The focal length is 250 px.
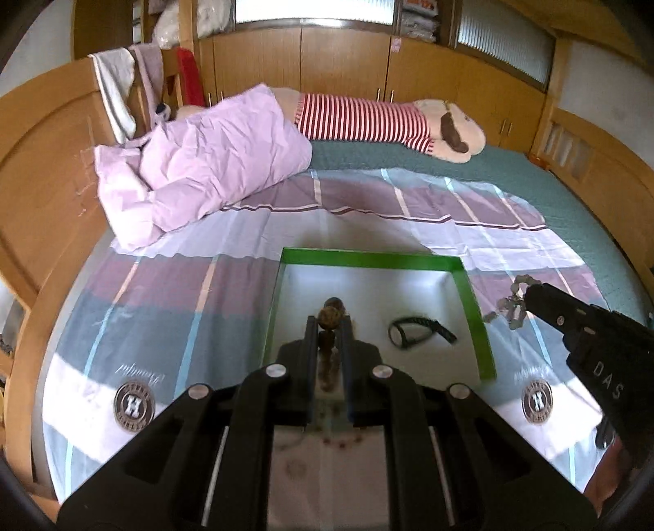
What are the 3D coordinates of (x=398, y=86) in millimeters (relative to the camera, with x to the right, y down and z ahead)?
(328, -799, 924)

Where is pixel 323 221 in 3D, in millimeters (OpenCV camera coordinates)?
(-8, -78, 519)

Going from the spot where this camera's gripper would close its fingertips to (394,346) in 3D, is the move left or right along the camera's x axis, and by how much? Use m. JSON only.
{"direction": "right", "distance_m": 0.095}

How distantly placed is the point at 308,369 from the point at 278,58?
1171 mm

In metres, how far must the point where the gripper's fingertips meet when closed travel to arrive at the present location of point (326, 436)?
0.213

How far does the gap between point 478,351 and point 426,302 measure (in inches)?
5.01

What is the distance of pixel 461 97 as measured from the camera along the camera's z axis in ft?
3.091

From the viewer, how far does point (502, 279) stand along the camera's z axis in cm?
42.8

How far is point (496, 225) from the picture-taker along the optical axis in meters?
0.558

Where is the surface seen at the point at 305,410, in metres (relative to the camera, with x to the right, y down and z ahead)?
(-0.006, 0.043, 0.063)

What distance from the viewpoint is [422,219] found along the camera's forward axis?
0.549m

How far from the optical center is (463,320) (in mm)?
330

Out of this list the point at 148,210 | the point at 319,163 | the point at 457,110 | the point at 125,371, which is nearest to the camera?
the point at 125,371

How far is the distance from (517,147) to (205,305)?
1758 mm

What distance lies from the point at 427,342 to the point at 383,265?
5.35 inches

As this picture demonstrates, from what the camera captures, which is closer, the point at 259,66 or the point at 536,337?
the point at 536,337

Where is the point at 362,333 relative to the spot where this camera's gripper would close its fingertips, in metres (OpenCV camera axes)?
(0.050, 0.071, 0.218)

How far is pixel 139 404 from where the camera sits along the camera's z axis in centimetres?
23.6

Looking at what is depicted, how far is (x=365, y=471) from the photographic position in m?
0.215

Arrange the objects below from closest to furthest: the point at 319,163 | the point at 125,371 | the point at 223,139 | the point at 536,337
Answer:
the point at 125,371 < the point at 536,337 < the point at 223,139 < the point at 319,163

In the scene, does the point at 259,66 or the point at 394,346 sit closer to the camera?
the point at 394,346

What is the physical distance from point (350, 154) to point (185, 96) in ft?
2.373

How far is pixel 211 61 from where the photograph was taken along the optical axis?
75.5cm

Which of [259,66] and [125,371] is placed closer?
[125,371]

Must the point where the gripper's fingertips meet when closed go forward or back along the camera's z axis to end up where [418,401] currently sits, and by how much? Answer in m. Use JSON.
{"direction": "back", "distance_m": 0.071}

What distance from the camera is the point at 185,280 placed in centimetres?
39.4

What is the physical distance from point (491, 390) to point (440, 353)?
0.108 m
